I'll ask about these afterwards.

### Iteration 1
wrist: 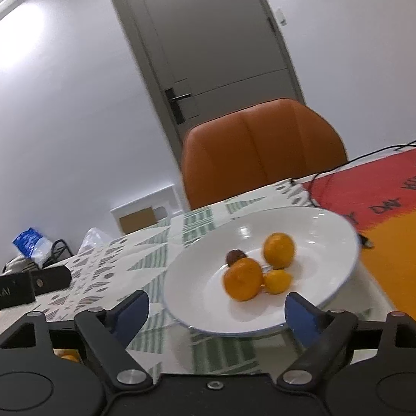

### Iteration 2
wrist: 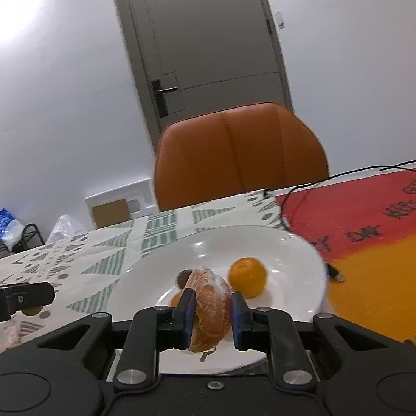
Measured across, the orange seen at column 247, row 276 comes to 1.5 inches.
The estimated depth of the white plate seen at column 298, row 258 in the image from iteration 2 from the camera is 10.3 inches.
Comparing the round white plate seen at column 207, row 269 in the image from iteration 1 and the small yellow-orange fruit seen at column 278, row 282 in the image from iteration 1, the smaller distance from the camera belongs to the small yellow-orange fruit.
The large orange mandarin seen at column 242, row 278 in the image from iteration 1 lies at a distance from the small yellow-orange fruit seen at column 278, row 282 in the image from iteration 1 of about 1.3 inches.
